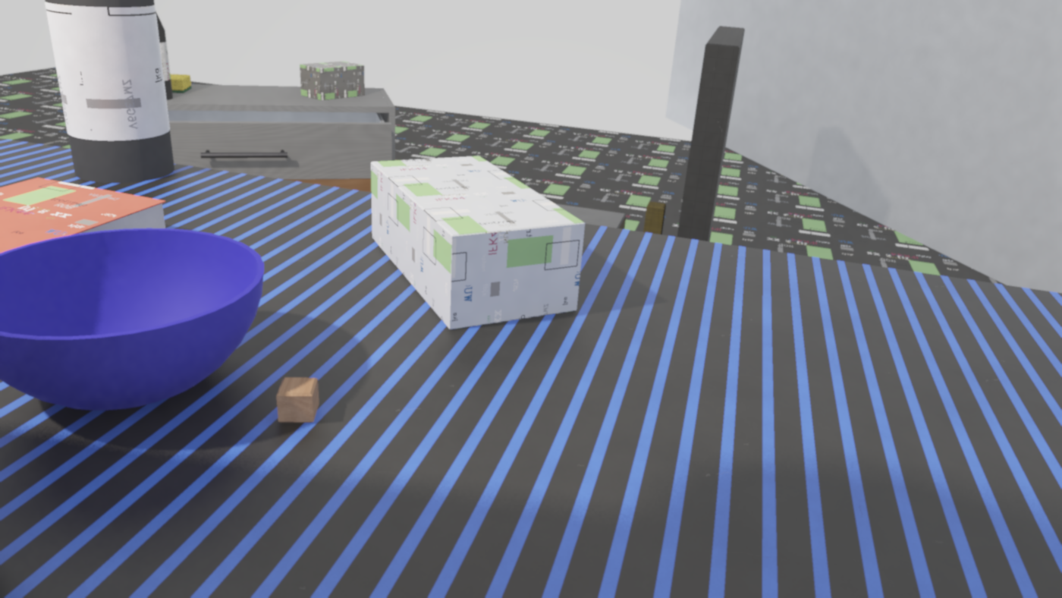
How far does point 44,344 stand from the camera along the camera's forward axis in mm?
336

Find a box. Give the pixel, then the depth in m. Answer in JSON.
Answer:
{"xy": [476, 240], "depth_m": 0.485}

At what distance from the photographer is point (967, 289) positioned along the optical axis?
62.7 centimetres

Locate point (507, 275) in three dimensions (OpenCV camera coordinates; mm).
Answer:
(-15, -15, 505)

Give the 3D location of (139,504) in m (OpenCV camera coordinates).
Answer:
(-0.166, 0.087, 0.333)

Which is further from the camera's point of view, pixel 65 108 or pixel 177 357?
pixel 65 108

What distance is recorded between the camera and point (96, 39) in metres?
0.686

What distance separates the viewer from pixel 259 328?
488mm

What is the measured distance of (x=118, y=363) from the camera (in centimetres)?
35.0

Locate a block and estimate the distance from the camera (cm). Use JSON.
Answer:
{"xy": [297, 400], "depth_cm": 39.0}

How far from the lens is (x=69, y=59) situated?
27.28 inches

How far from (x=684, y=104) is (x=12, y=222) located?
507.6cm

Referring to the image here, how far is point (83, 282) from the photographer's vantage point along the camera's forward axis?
451mm

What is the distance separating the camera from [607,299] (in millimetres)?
563

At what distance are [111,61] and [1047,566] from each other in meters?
0.763

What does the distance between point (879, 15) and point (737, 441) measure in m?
3.634

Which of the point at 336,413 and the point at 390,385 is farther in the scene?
the point at 390,385

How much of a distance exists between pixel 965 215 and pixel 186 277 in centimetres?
324.9

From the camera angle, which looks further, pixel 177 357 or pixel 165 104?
pixel 165 104
